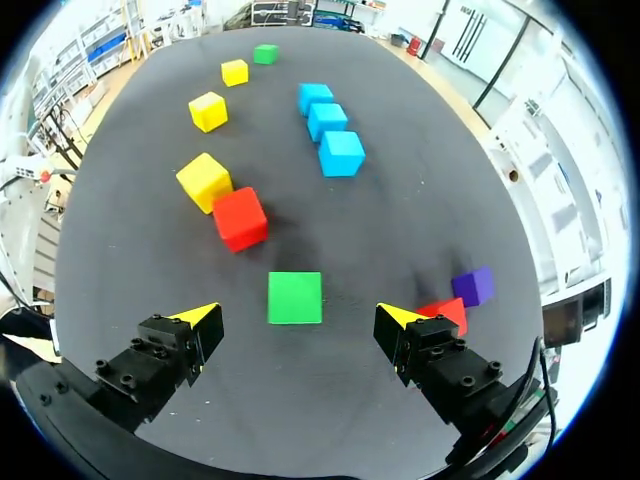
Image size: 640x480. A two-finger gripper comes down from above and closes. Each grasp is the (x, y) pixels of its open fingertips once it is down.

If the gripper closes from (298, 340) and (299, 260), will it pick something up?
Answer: Yes

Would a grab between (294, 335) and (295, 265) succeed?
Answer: Yes

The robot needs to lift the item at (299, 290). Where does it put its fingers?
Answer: [[255, 298], [332, 299]]

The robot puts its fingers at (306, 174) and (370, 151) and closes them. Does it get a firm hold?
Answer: Yes

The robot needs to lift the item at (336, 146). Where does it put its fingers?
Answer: [[293, 155], [377, 157]]

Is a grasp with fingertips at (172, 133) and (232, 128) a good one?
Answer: No

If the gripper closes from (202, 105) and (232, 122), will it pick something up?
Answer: Yes

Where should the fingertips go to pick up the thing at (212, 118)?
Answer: [[181, 120], [237, 119]]

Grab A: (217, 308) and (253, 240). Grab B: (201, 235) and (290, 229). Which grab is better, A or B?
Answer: B

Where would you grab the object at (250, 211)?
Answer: [[210, 239], [277, 212]]

